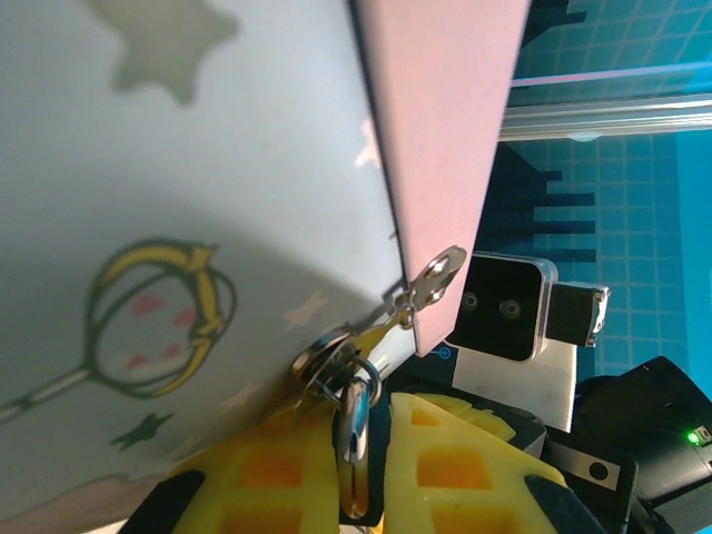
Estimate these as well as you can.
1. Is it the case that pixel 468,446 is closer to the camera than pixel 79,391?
nope
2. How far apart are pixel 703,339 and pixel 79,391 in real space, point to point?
713 mm
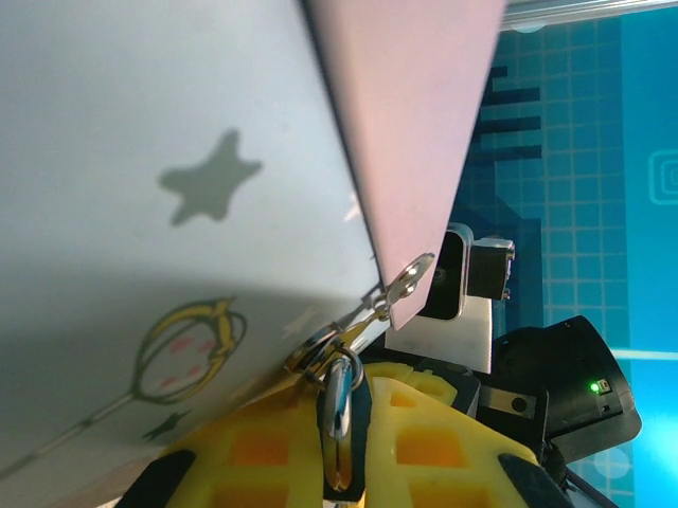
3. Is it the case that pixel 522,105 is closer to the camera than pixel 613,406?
nope
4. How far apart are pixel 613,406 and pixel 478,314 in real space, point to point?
106 mm
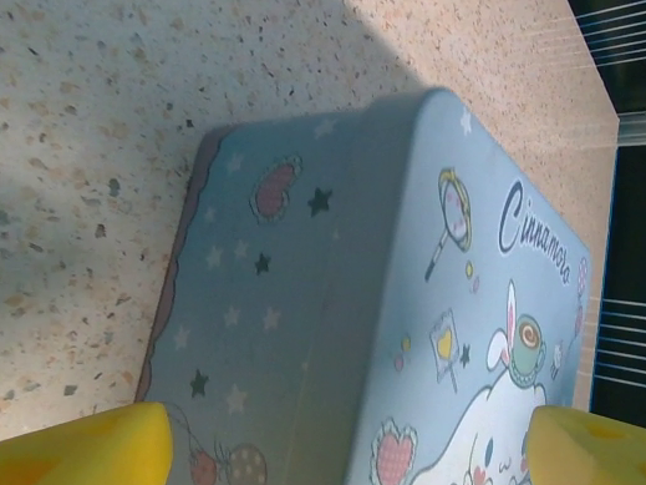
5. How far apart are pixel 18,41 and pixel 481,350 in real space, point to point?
132 mm
